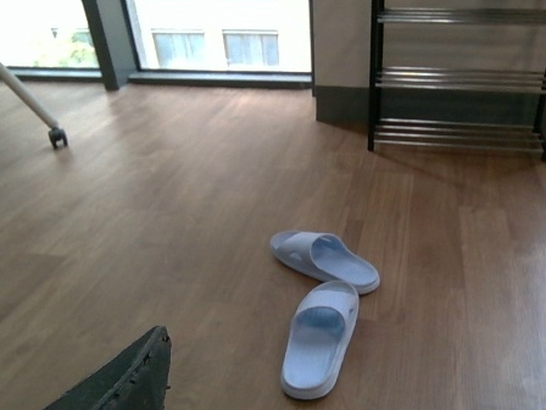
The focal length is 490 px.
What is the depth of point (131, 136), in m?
1.51
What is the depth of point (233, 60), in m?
2.04
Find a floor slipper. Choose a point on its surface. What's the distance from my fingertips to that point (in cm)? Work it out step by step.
Where the fingertips would meet: pixel (369, 342), depth: about 10.0 cm
Floor slipper: pixel (324, 319), depth: about 76.5 cm
Ahead = object depth - fingertip depth = 76.5 - 10.0 = 66.5 cm
Right of the fingertips: about -1.9 cm
Down from the fingertips: about 11.2 cm
Straight-line distance = sqrt(ahead^2 + right^2 + down^2) = sqrt(66.5^2 + (-1.9)^2 + 11.2^2) = 67.5 cm
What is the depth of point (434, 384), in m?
0.71
